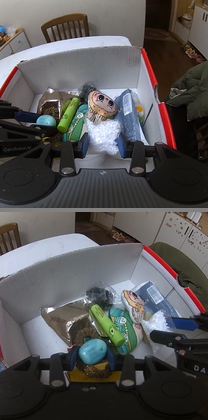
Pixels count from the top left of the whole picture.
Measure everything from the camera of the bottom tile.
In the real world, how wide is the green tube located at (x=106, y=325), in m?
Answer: 0.016 metres
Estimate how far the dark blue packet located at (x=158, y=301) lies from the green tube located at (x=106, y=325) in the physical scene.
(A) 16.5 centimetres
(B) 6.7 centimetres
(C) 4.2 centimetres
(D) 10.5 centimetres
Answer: D
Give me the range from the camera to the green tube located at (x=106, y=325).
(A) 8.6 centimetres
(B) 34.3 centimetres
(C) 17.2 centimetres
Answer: C
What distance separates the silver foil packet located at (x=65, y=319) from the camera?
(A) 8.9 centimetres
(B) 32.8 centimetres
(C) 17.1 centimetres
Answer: C
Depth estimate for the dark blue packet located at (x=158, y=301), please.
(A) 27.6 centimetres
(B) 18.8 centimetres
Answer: B
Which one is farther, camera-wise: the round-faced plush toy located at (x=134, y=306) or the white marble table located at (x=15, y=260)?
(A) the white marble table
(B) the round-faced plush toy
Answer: A
